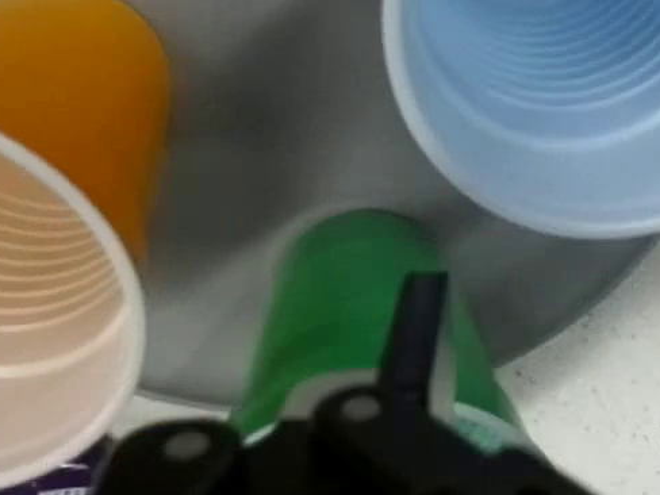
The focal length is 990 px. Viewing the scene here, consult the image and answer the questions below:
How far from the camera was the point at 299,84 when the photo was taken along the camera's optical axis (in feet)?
1.001

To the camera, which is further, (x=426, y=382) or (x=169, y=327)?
(x=169, y=327)

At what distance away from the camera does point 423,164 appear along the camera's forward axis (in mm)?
318

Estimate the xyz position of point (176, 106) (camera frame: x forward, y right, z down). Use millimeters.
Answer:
(310, -45, -43)

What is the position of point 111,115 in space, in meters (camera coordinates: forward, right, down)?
(0.231, -0.047, -0.029)

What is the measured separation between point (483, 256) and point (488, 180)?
150 millimetres

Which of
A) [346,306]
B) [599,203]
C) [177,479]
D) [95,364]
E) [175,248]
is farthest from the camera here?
[175,248]

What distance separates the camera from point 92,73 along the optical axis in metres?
0.237

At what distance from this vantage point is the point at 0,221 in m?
0.293

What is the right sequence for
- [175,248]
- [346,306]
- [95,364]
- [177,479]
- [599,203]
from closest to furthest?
1. [177,479]
2. [599,203]
3. [95,364]
4. [346,306]
5. [175,248]

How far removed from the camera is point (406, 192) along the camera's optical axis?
32.4cm

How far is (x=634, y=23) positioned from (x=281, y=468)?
0.557 ft

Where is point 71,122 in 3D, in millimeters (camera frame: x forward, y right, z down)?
(209, -50, -25)

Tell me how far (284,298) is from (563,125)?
0.355 feet

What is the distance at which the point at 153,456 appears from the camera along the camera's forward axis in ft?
0.365

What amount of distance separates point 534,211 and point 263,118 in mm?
139

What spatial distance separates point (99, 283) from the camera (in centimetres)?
26.1

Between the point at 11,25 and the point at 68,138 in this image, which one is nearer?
the point at 68,138

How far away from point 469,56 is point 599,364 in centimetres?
17.8

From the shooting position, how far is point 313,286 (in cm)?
28.6

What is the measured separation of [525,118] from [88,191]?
0.301ft

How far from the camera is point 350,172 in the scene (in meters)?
0.321

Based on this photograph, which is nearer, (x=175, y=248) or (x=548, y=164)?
(x=548, y=164)
